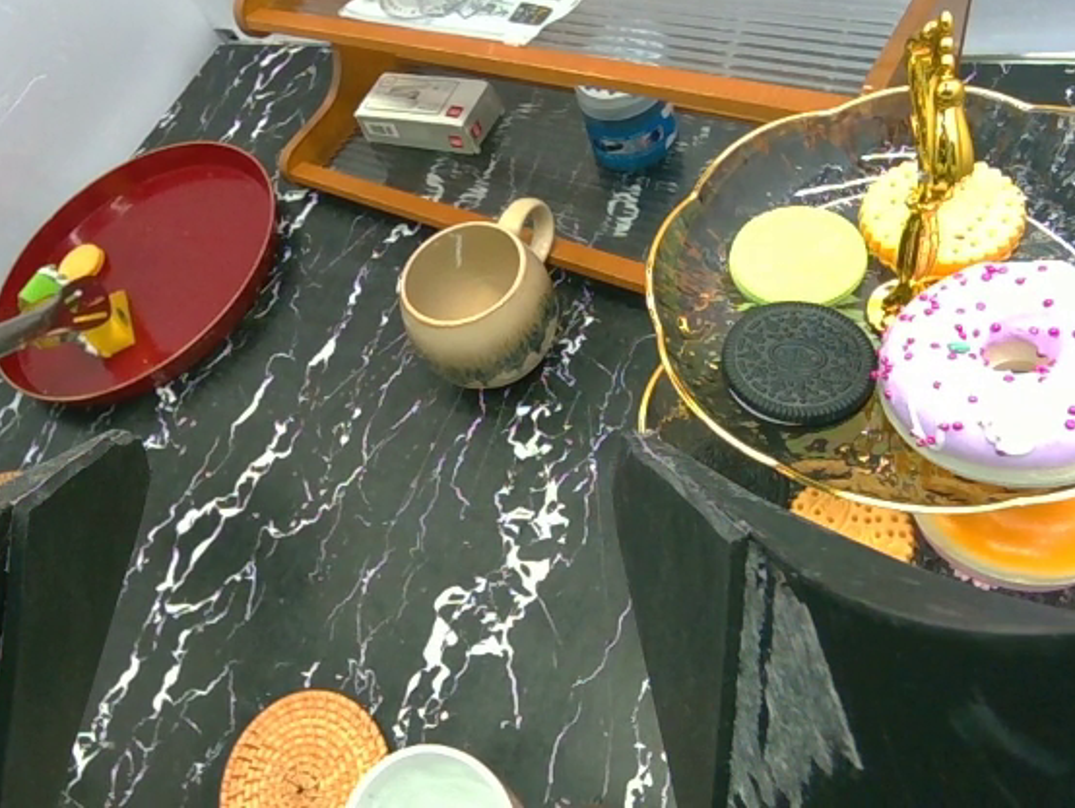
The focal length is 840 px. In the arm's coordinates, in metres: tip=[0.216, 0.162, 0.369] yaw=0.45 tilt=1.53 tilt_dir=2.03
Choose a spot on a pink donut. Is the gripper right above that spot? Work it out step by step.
Pink donut: pixel (1029, 356)
Going straight down, the gripper lands at: (659, 794)
Error right in the picture: about 0.144 m
Error up in the picture: about 0.055 m
Picture right, in the arm's axes = (cos(yaw), sin(yaw)) = (cos(0.45), sin(0.45)) = (0.900, 0.435)
Picture up, in the arm's axes = (-sin(yaw), cos(yaw)) = (-0.435, 0.900)
Move = error right * picture right + error up * picture up = 0.144 * (0.900, 0.435) + 0.055 * (-0.435, 0.900) = (0.106, 0.112) m
Goal = tip + move = (0.216, 0.162) + (0.106, 0.112) = (0.322, 0.274) m
Length of the move = sqrt(0.106^2 + 0.112^2) = 0.154 m
Lined up (within 0.02 m)? 0.154 >= 0.02, so no
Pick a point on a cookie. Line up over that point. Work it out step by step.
Cookie: pixel (800, 360)
Going straight down, the gripper lands at: (659, 794)
Error right in the picture: about 0.092 m
Error up in the picture: about 0.078 m
Picture right, in the arm's axes = (cos(yaw), sin(yaw)) = (cos(0.45), sin(0.45)) = (0.900, 0.435)
Picture up, in the arm's axes = (-sin(yaw), cos(yaw)) = (-0.435, 0.900)
Move = error right * picture right + error up * picture up = 0.092 * (0.900, 0.435) + 0.078 * (-0.435, 0.900) = (0.049, 0.110) m
Goal = tip + move = (0.216, 0.162) + (0.049, 0.110) = (0.265, 0.272) m
Length of the move = sqrt(0.049^2 + 0.110^2) = 0.120 m
Lined up before the move (within 0.02 m)? 0.120 >= 0.02, so no
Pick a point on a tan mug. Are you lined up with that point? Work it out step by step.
Tan mug: pixel (474, 284)
Going straight down, the gripper lands at: (659, 794)
Error right in the picture: about -0.057 m
Error up in the picture: about 0.305 m
Picture right, in the arm's axes = (cos(yaw), sin(yaw)) = (cos(0.45), sin(0.45)) = (0.900, 0.435)
Picture up, in the arm's axes = (-sin(yaw), cos(yaw)) = (-0.435, 0.900)
Move = error right * picture right + error up * picture up = -0.057 * (0.900, 0.435) + 0.305 * (-0.435, 0.900) = (-0.184, 0.250) m
Goal = tip + move = (0.216, 0.162) + (-0.184, 0.250) = (0.032, 0.412) m
Length of the move = sqrt((-0.184)^2 + 0.250^2) = 0.310 m
Lined up (within 0.02 m)? 0.310 >= 0.02, so no
